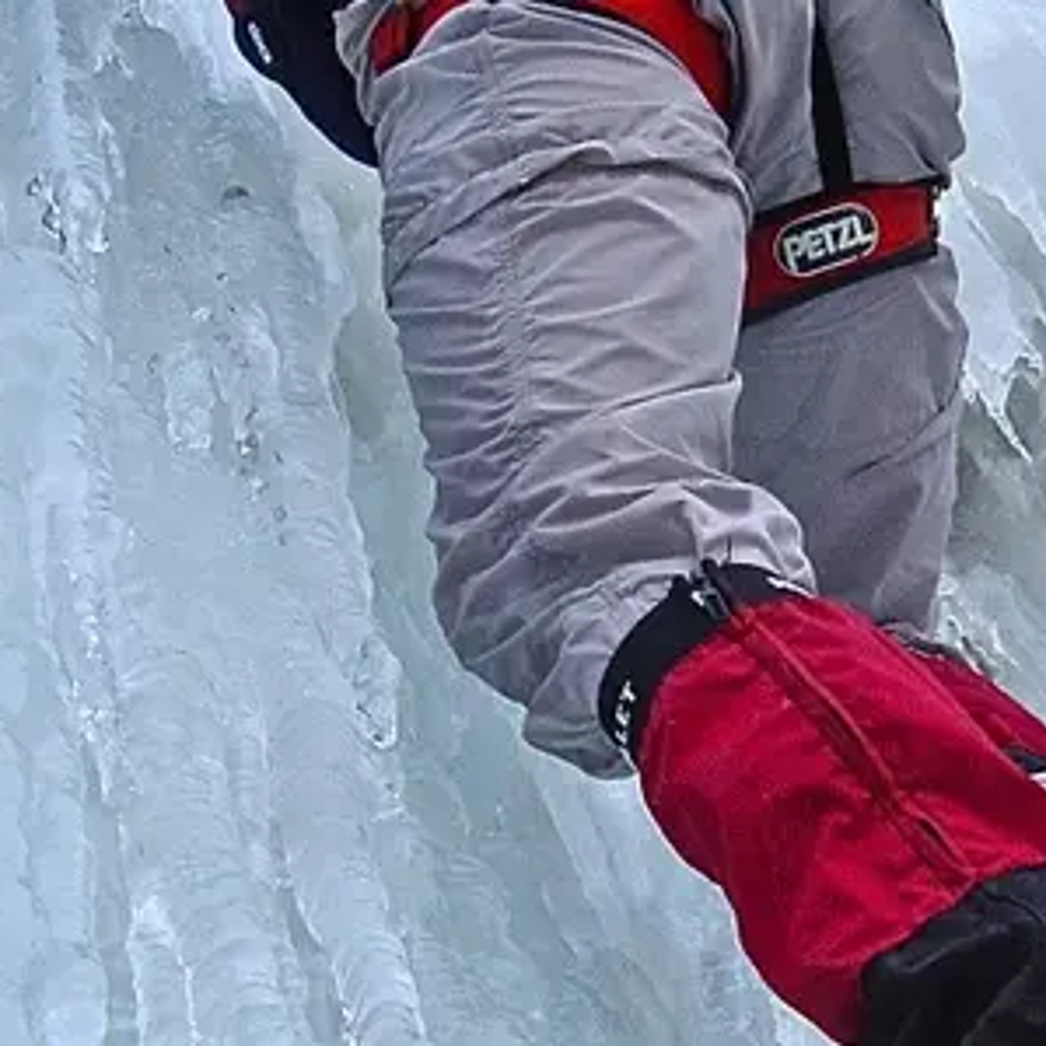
The estimated depth of the red strap @ (837, 243) from the camera is 9 ft.
From the surface at (204, 746) to the red strap @ (837, 243) it is 2 ft.
The distance from the camera to the surface at (204, 746) is 8 ft.
Measured from the camera, the surface at (481, 330) is 8 ft away.
The real-world distance between the surface at (942, 117) and the surface at (778, 666) is approximately 2 ft.
In camera coordinates, the surface at (942, 117) has a depth of 9 ft.
The estimated depth of the surface at (778, 666) from the camera is 7 ft.
